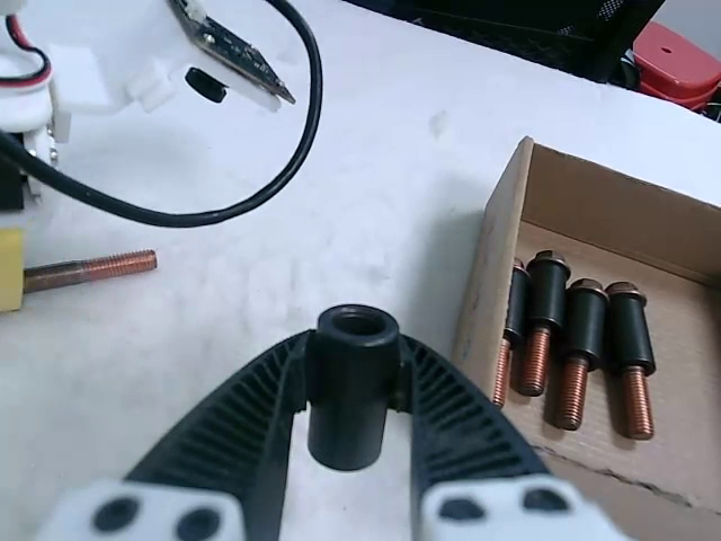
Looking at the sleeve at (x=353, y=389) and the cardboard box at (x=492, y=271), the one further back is the cardboard box.
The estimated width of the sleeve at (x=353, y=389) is 2 centimetres.
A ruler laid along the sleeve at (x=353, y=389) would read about 4 centimetres.
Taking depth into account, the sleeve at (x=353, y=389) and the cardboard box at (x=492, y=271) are 10 centimetres apart.
